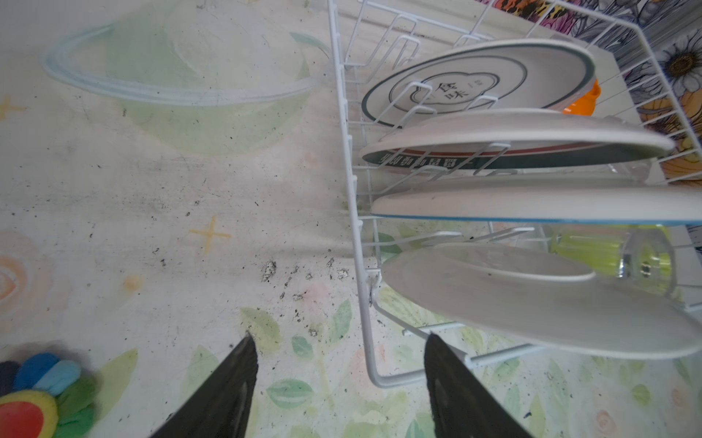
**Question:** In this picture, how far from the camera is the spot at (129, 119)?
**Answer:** approximately 225 mm

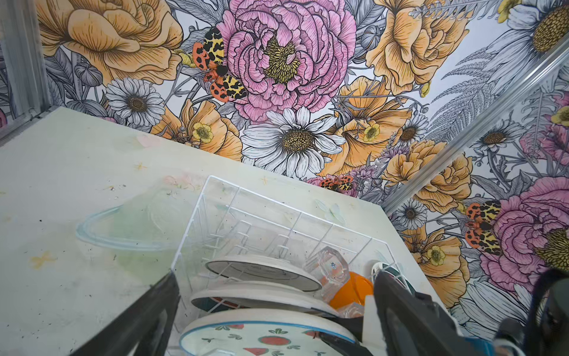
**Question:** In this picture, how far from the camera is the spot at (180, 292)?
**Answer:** approximately 324 mm

